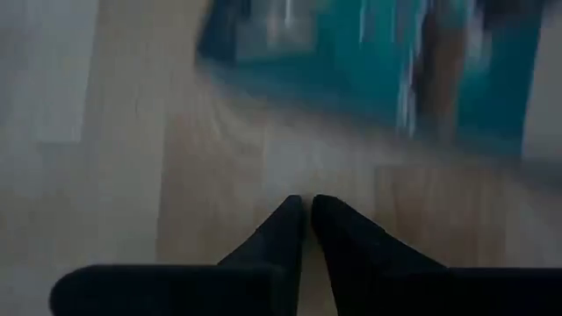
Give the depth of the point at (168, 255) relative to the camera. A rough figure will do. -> 11 cm
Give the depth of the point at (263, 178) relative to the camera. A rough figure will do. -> 11 cm
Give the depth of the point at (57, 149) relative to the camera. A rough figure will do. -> 12 cm
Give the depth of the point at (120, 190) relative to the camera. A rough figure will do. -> 11 cm
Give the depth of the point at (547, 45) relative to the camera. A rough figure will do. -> 9 cm
